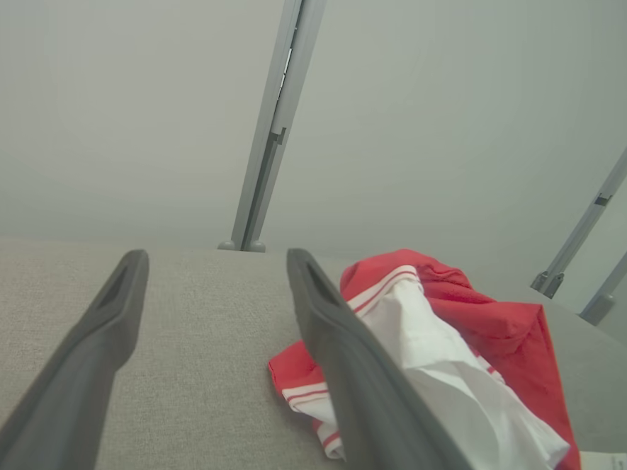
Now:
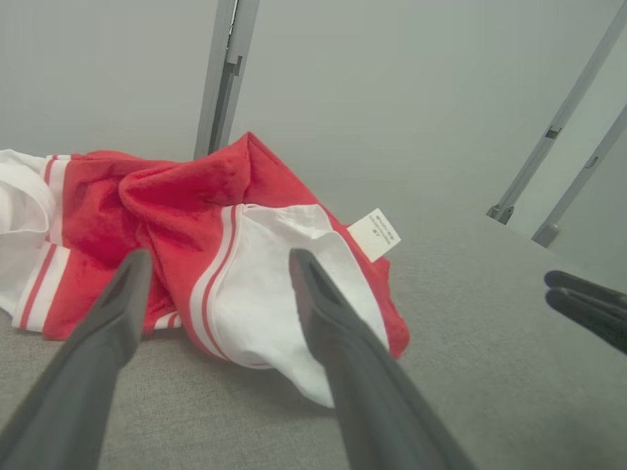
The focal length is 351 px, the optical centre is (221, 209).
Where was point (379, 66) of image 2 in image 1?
[418, 135]
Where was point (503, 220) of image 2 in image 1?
[550, 292]
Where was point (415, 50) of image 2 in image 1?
[454, 121]
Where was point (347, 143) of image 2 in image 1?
[386, 207]
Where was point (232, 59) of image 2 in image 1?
[277, 129]
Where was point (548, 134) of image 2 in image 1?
[598, 201]
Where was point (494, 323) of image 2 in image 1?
hidden
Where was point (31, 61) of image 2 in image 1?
[98, 130]
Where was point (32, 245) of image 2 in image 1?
hidden
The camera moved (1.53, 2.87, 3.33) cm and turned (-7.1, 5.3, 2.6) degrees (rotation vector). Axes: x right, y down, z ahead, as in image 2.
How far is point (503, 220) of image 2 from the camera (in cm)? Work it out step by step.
In image 1: (550, 292)
Lens distortion: too large to triangulate
Estimated depth ≈ 105.8 cm
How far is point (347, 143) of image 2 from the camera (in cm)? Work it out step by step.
In image 1: (386, 207)
Lens distortion: small
Corrected for the turn = (386, 207) rotated by (7.1, -5.3, -2.6) degrees = (348, 158)
Shift in y = 158 − 143 = 15 px
Pixels from centre = 158 − 209 = -51 px
Depth = (focal length × move down − pixels from centre × move ahead) ÷ shift = (351 × 2.87 − (-51) × 3.33) ÷ 15 = (1007.37 − (-169.83)) ÷ 15 = 1177.2 ÷ 15 = 78.5 cm
